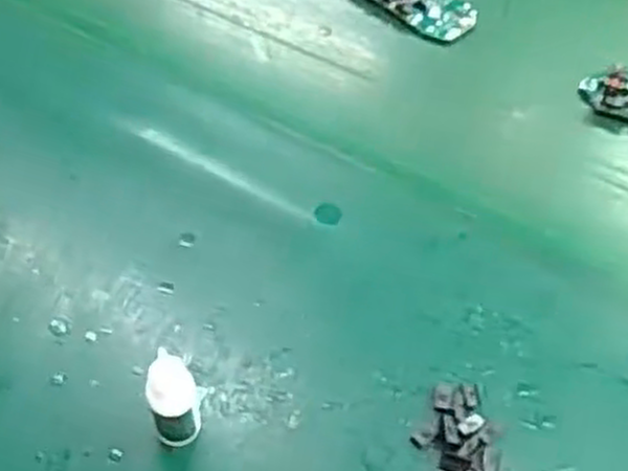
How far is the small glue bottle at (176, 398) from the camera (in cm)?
38.2
